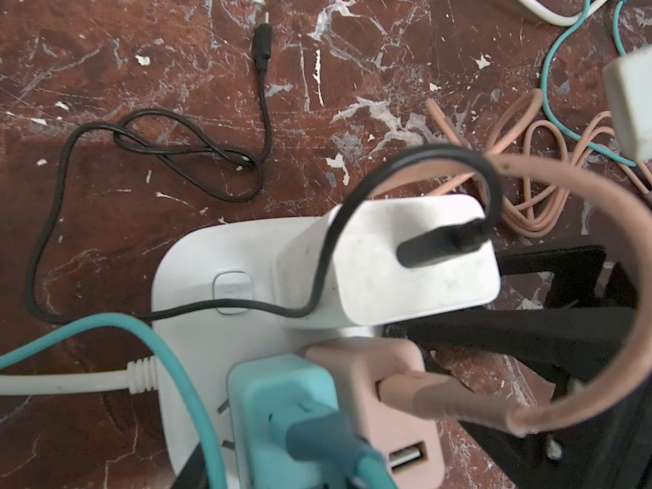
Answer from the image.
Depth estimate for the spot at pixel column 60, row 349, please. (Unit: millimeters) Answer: 139 millimeters
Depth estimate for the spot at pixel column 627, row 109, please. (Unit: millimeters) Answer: 124 millimeters
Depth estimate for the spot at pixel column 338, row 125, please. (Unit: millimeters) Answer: 213 millimeters
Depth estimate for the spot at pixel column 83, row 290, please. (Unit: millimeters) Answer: 146 millimeters
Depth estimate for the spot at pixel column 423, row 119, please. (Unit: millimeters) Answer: 240 millimeters
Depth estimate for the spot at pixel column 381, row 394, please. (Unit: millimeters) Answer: 106 millimeters
